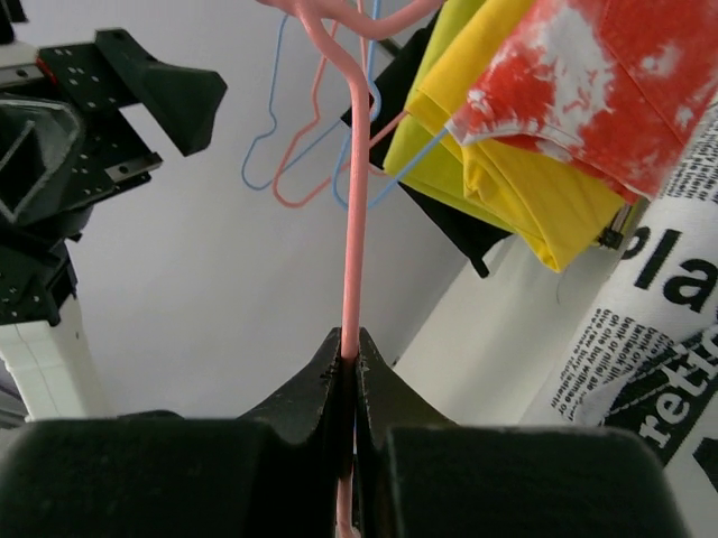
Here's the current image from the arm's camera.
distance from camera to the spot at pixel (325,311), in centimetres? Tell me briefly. Maybe 84.0 cm.
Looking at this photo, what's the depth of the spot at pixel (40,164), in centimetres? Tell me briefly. It's 20.7 cm away.
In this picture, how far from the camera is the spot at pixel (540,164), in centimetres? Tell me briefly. It's 38.6 cm away.
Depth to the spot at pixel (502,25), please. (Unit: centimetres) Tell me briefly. Roughly 35.2 cm.
